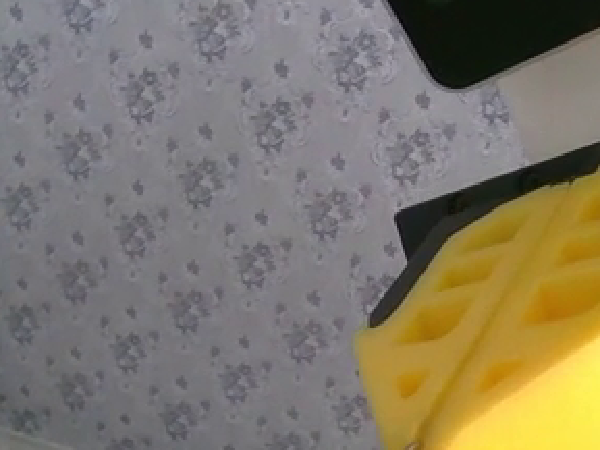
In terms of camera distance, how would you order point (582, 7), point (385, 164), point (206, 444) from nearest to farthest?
point (582, 7) → point (385, 164) → point (206, 444)

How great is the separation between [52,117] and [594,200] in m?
0.681

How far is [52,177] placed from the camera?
0.762 metres

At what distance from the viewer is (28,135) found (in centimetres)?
75.3

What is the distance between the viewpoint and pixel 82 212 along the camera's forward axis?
76.7 centimetres

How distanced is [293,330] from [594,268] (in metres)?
0.665

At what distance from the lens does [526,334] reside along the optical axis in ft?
0.304

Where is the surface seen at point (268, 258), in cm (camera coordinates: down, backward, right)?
(3.1, -73.6, -2.8)

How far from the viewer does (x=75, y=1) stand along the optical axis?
0.697 m

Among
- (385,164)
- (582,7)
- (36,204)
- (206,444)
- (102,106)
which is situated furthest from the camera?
(206,444)

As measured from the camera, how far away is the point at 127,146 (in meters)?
0.732

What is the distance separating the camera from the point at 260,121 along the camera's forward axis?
0.693 meters

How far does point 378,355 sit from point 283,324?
653mm

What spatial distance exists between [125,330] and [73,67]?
0.833 feet

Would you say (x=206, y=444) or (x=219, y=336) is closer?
(x=219, y=336)

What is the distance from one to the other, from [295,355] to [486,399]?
688 millimetres

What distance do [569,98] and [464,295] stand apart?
0.070 metres

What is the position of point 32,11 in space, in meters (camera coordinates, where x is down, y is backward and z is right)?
(-0.176, -0.709, -0.223)

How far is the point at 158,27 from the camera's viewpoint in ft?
2.253

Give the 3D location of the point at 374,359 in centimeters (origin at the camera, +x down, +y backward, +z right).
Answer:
(1.8, -10.9, 1.0)

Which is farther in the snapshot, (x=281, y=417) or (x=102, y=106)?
(x=281, y=417)

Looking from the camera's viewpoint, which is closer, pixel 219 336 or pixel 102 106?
pixel 102 106

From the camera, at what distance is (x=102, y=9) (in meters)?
0.693
